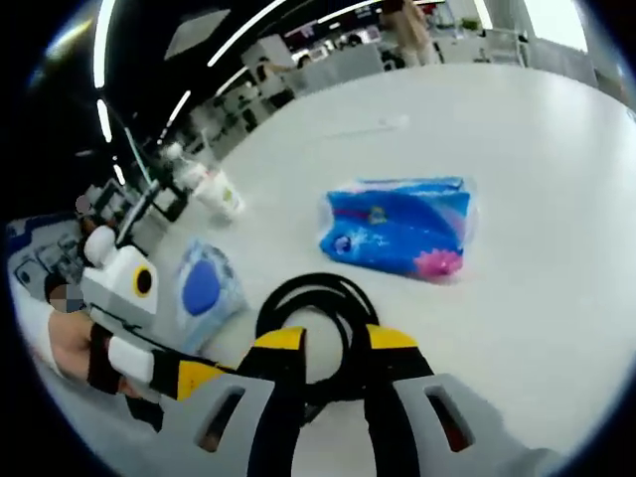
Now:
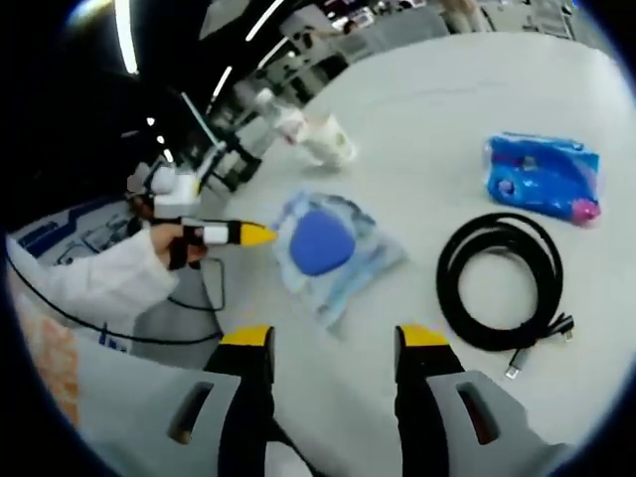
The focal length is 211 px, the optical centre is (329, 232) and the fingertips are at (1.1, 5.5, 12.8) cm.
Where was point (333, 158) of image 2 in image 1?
[222, 211]
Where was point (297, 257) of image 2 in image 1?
[186, 298]
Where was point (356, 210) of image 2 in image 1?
[225, 263]
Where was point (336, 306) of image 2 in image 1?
[195, 343]
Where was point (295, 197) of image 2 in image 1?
[193, 246]
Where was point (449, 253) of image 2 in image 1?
[269, 311]
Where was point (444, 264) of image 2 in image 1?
[263, 321]
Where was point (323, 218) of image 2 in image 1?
[206, 267]
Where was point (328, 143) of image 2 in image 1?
[216, 198]
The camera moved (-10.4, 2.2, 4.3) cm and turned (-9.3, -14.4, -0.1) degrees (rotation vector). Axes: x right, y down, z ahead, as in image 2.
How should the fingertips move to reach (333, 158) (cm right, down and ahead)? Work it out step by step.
Same point in image 1: (222, 211)
Lens distortion: too large to triangulate
Depth ≈ 30.9 cm
Right of the camera ≈ 0.7 cm
Down from the camera ≈ -11.3 cm
Offset = (right, down, depth) - fingertips = (0.7, -11.3, 30.9) - (1.1, 5.5, 12.8) = (-0.4, -16.8, 18.1) cm
Would closing now pinch that exact spot? no
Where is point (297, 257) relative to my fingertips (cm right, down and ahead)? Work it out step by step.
Same point in image 1: (186, 298)
Lens distortion: too large to triangulate
Depth ≈ 26.3 cm
Right of the camera = (x - centre x) · depth / focal length = (297 - 329) · 26.3 / 211 = -4.0 cm
Down from the camera = (y - centre y) · depth / focal length = (257 - 232) · 26.3 / 211 = 3.1 cm
Offset = (right, down, depth) - fingertips = (-4.0, 3.1, 26.3) - (1.1, 5.5, 12.8) = (-5.1, -2.4, 13.5) cm
Would closing now pinch that exact spot? no
